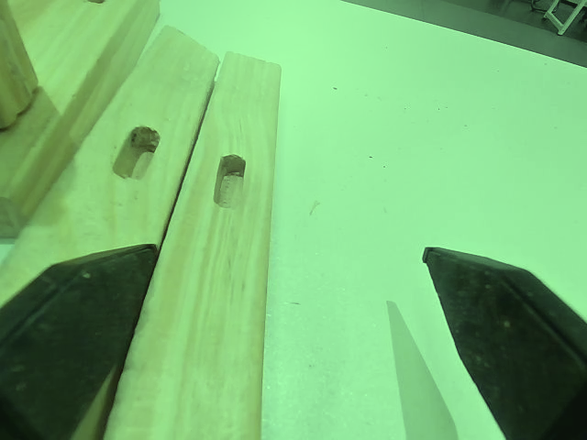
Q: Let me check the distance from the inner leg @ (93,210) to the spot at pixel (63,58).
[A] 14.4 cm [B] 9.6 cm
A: B
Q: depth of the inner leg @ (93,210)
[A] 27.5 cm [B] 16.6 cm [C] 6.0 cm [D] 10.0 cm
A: D
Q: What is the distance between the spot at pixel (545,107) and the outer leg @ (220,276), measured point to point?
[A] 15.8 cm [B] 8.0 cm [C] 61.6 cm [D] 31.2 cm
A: D
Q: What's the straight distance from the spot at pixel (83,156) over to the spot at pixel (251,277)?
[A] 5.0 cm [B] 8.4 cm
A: B
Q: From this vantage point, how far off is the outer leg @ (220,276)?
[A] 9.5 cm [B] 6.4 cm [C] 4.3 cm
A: A
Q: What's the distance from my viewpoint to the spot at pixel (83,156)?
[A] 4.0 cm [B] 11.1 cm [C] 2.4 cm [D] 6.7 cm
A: B
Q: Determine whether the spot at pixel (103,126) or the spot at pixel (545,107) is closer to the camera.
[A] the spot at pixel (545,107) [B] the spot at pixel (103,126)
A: B
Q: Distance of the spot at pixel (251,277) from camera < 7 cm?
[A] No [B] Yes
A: A
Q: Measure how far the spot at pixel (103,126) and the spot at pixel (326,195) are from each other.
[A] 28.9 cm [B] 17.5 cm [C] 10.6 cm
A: C
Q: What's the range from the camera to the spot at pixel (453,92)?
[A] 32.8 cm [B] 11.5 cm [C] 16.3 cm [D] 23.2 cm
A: D
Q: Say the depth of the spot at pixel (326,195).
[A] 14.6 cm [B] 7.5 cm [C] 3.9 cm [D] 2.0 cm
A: A
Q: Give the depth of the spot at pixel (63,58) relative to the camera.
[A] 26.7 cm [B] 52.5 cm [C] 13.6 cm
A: C
